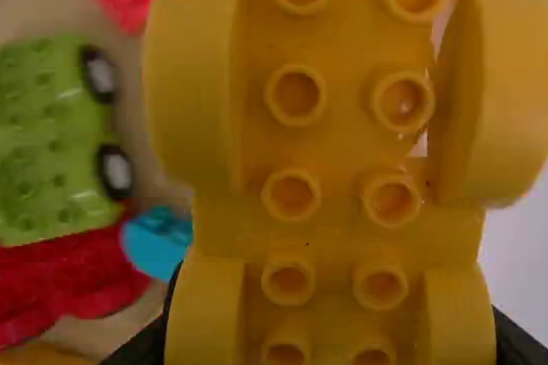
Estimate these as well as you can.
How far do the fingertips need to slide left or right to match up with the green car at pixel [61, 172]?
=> Left: 11.5 centimetres
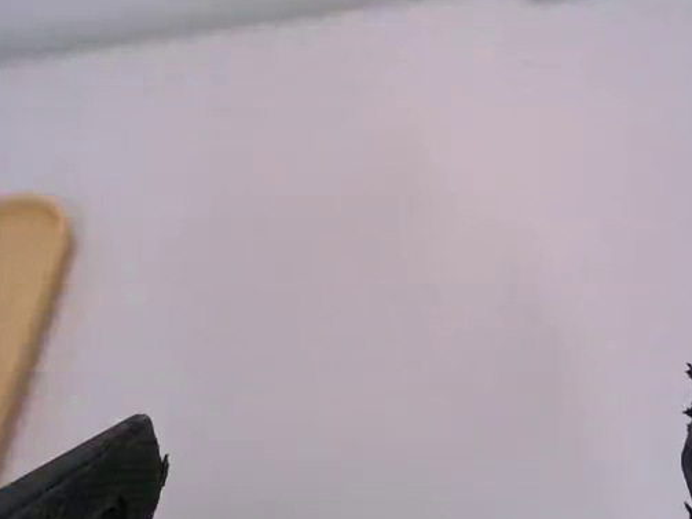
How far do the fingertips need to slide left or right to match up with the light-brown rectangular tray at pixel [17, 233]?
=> Left: 20.9 centimetres
